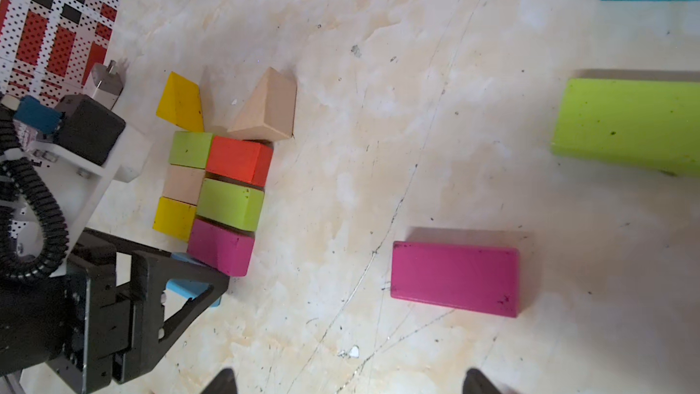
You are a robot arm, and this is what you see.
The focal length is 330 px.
How far ahead, along the approach direction, is the magenta block at [463, 277] from the gripper fingers in cm? Leave out the unit.
=> 6.3
Is the magenta block at [463, 277] on the left or right of the gripper as seen in the photo?
=> right
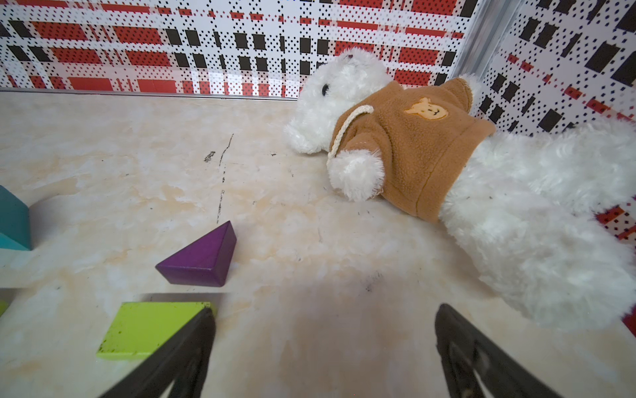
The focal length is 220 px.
How far ahead, along the approach direction, is the magenta block at [197, 266] from the gripper fingers in cm? Leave out the unit.
=> 5.7
Is the magenta block at [197, 266] on the left or right of the gripper as seen in the photo?
=> left
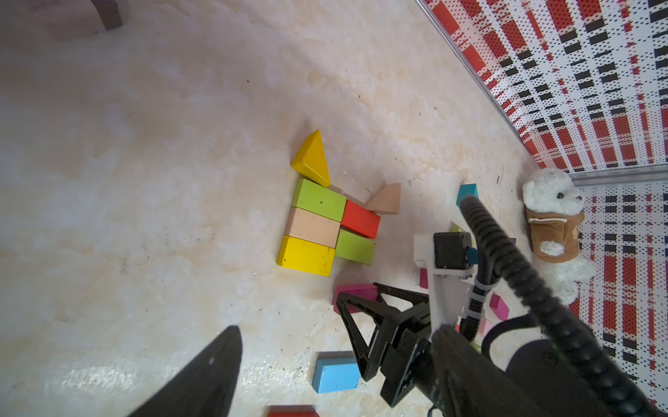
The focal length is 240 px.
How far ahead, along the approach direction, is the yellow brick at [307, 256] from the gripper fingers in cm? Leave out the unit.
=> 14.0
Is the yellow brick at [307, 256] on the left or right of the gripper as seen in the photo?
=> left
